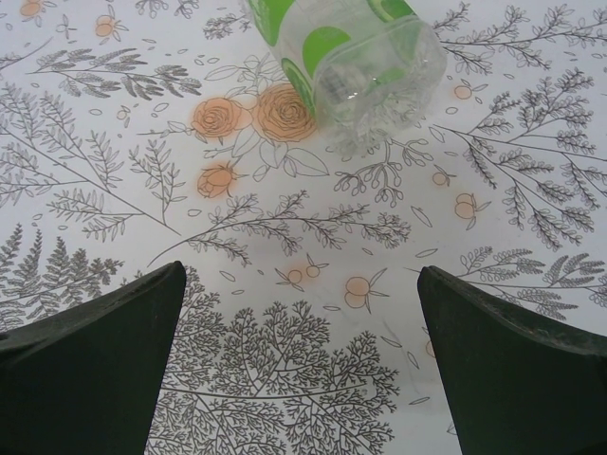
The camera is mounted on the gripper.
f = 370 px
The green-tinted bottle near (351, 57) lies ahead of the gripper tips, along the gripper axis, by 6.6 centimetres.
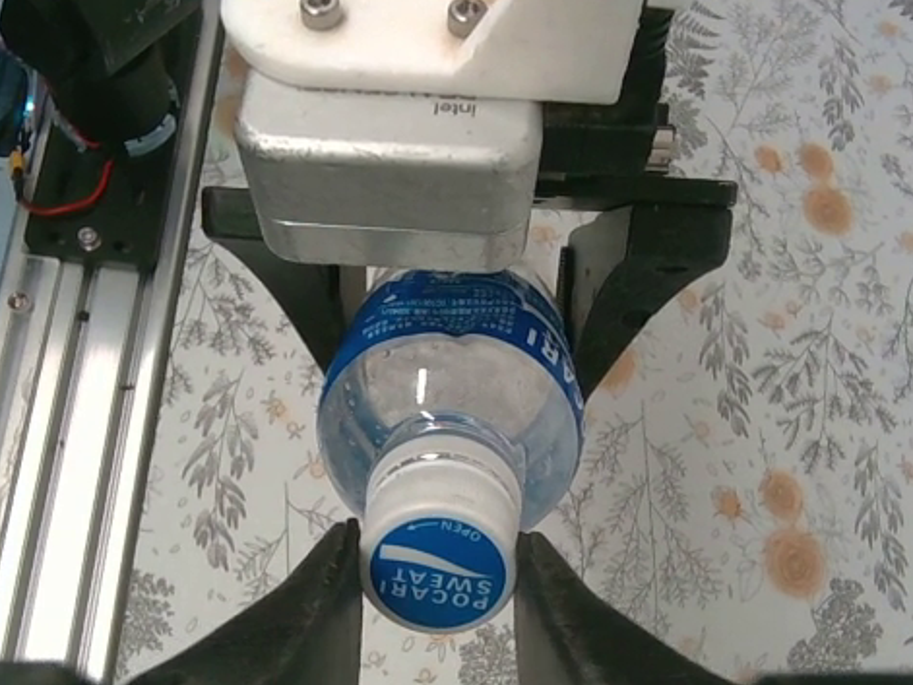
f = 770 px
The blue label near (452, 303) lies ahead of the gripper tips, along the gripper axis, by 5.6 centimetres.
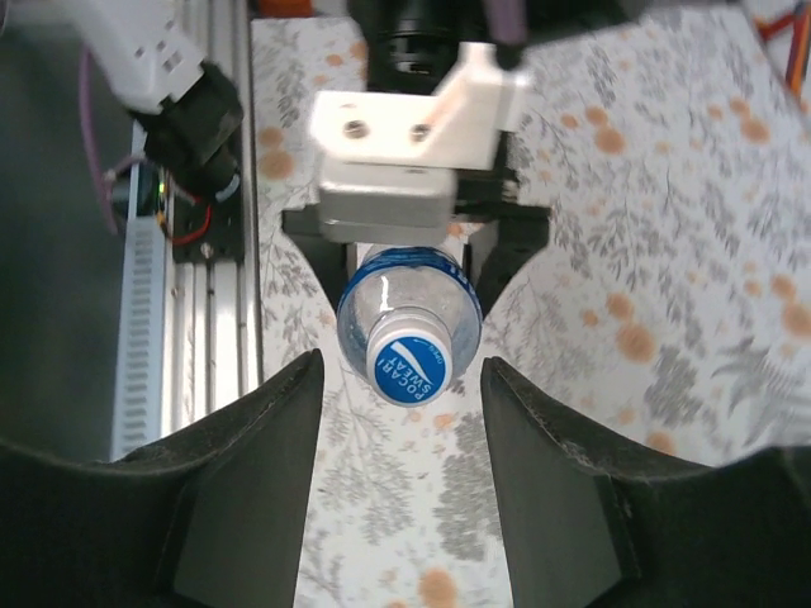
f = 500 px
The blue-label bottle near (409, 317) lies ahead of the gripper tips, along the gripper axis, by 2.9 centimetres.
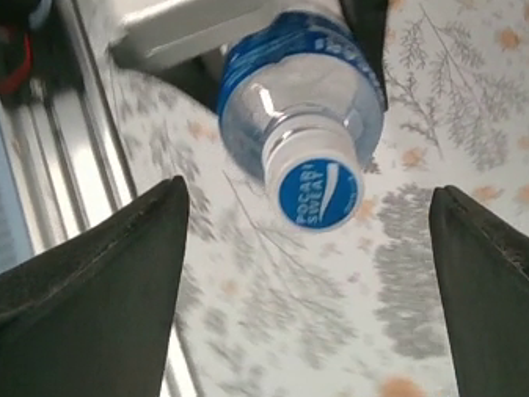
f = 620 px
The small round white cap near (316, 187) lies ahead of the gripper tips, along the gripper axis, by 2.3 centimetres.
